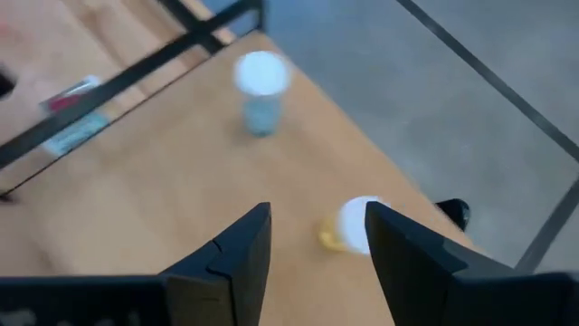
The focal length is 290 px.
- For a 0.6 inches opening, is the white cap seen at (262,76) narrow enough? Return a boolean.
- false
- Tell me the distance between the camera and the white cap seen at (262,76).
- 5.8 inches
